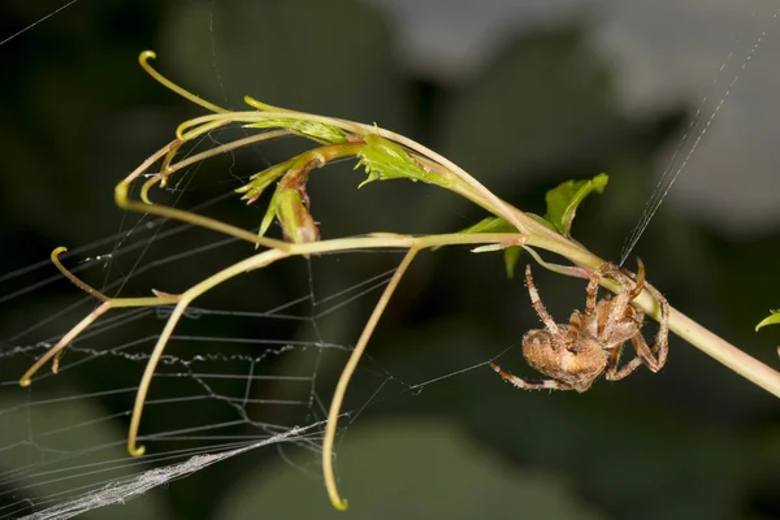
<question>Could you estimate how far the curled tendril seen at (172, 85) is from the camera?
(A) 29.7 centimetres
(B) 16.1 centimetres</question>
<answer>(B) 16.1 centimetres</answer>
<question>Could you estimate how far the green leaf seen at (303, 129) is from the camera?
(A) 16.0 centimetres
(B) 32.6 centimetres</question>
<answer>(A) 16.0 centimetres</answer>
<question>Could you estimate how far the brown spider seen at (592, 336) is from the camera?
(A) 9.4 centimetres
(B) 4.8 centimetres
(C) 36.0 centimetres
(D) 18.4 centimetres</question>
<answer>(D) 18.4 centimetres</answer>
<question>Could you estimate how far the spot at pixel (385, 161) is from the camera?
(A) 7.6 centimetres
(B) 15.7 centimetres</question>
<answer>(B) 15.7 centimetres</answer>
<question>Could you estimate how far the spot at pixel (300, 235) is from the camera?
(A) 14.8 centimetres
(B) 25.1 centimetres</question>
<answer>(A) 14.8 centimetres</answer>
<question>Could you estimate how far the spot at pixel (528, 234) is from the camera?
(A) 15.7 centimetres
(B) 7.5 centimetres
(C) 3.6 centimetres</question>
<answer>(A) 15.7 centimetres</answer>
